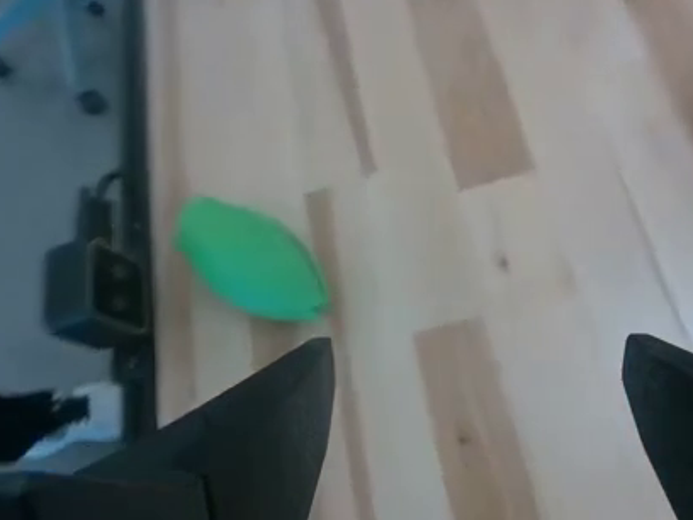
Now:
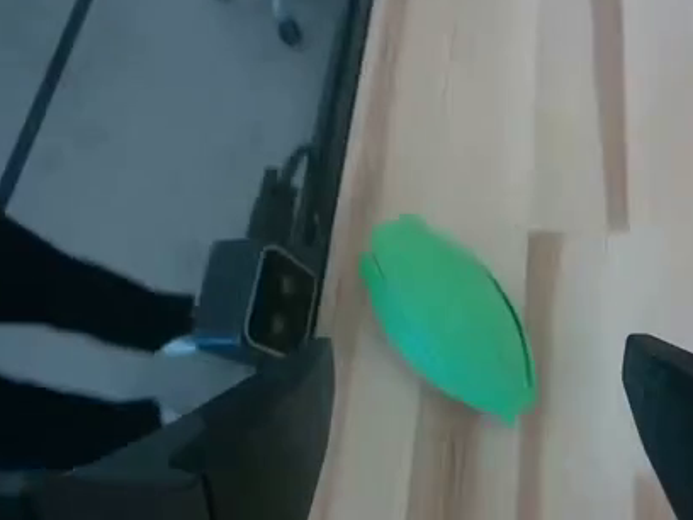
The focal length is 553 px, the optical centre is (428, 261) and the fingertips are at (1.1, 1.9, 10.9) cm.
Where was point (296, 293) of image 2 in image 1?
[127, 276]
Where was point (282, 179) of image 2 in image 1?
[96, 195]
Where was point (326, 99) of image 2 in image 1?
[124, 132]
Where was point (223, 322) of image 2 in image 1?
[68, 305]
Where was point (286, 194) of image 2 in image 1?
[102, 205]
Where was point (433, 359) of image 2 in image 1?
[254, 297]
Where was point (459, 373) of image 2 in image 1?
[275, 301]
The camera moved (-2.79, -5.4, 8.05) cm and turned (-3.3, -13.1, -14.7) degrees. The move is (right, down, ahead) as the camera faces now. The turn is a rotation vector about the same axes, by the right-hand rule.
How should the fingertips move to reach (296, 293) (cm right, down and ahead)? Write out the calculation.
Match in image 1: (127, 276)
Lens distortion: small
Without the rotation = (127, 276) rotated by (3.3, 13.1, 14.7) degrees = (282, 189)
Disparity in y = 189 - 293 = -104 px
Pixels from centre = 189 - 261 = -72 px
Depth = (focal length * move down - pixels from centre * move ahead) / disparity = (553 * (-5.4) - (-72) * 8.05) / (-104) = (-2986.2 - (-579.6)) / (-104) = -2406.6 / (-104) = 23.1 cm
Right of the camera = (x - centre x) * depth / focal length = (296 - 428) * 23.1 / 553 = -5.5 cm
Down from the camera = (y - centre y) * depth / focal length = (293 - 261) * 23.1 / 553 = 1.3 cm
From the fingertips = (right, down, depth) - fingertips = (-5.5, 1.3, 23.1) - (1.1, 1.9, 10.9) = (-6.6, -0.6, 12.2) cm
Is that point where the fingertips would close? no
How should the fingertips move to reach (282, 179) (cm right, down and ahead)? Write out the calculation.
Match in image 1: (96, 195)
Lens distortion: small
Without the rotation = (96, 195) rotated by (3.3, 13.1, 14.7) degrees = (274, 110)
Disparity in y = 110 - 179 = -69 px
Pixels from centre = 110 - 261 = -151 px
Depth = (focal length * move down - pixels from centre * move ahead) / disparity = (553 * (-5.4) - (-151) * 8.05) / (-69) = (-2986.2 - (-1215.55)) / (-69) = -1770.65 / (-69) = 25.7 cm
Right of the camera = (x - centre x) * depth / focal length = (282 - 428) * 25.7 / 553 = -6.8 cm
Down from the camera = (y - centre y) * depth / focal length = (179 - 261) * 25.7 / 553 = -3.8 cm
From the fingertips = (right, down, depth) - fingertips = (-6.8, -3.8, 25.7) - (1.1, 1.9, 10.9) = (-7.9, -5.7, 14.8) cm
Is that point where the fingertips would close? no
